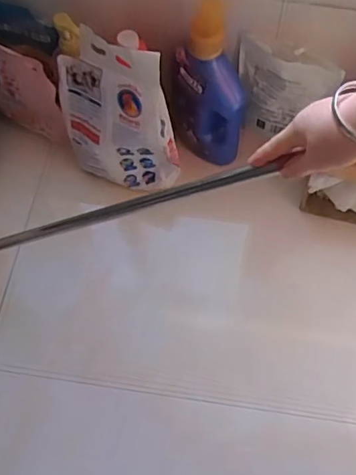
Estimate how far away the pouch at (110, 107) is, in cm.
91.7
